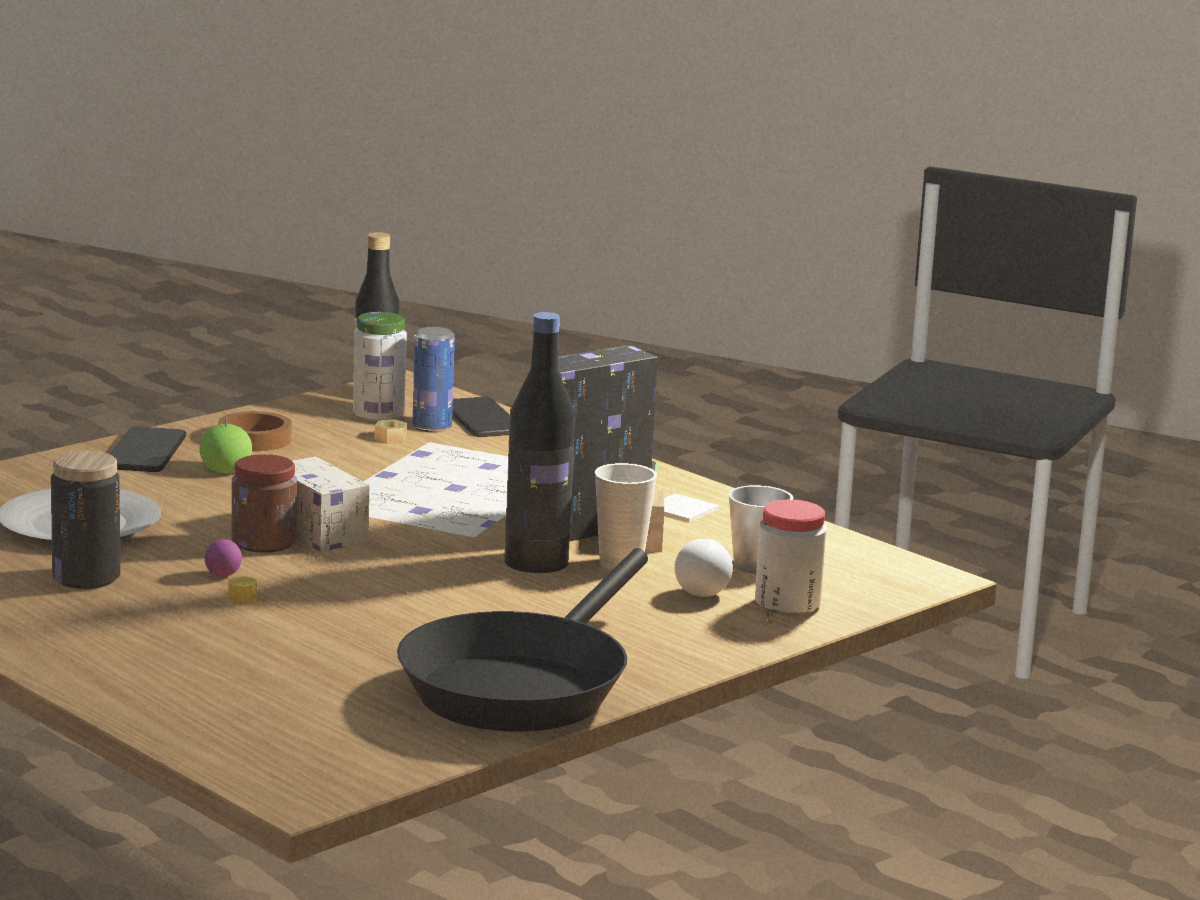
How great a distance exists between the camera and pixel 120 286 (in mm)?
7548

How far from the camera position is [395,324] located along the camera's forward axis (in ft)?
12.242

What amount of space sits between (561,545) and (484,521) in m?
0.185

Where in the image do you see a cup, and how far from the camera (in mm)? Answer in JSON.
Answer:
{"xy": [623, 510], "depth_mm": 3240}

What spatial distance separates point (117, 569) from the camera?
3.161 meters

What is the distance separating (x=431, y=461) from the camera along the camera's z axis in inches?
142.63

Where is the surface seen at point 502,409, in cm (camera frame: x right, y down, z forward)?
(-13.3, -5.5, 382.2)

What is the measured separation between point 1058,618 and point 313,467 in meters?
2.531

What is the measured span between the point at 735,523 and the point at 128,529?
0.716 meters

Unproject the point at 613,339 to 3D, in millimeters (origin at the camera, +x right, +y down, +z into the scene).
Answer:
(35, -288, 7278)

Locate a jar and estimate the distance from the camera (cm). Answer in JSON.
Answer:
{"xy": [790, 557], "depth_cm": 313.8}

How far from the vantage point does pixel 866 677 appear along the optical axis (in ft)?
17.065

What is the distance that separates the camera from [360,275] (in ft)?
24.866

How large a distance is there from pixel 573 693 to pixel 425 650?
0.549ft

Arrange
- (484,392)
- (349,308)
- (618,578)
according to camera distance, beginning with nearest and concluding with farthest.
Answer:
1. (618,578)
2. (484,392)
3. (349,308)

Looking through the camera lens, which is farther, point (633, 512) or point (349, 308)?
point (349, 308)

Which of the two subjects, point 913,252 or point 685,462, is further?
point 913,252

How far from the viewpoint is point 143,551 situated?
10.713ft

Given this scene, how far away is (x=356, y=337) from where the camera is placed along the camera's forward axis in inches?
147.43
